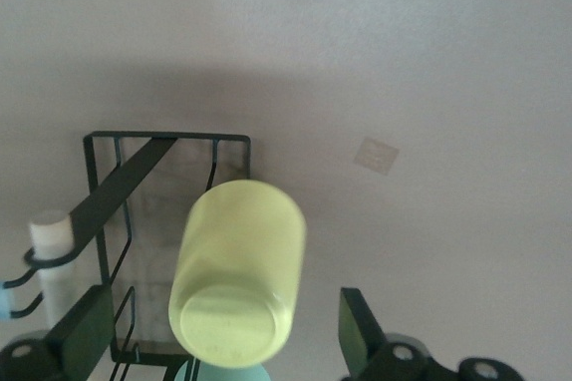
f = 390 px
Give the pixel coordinates of the yellow cup.
(x=235, y=277)

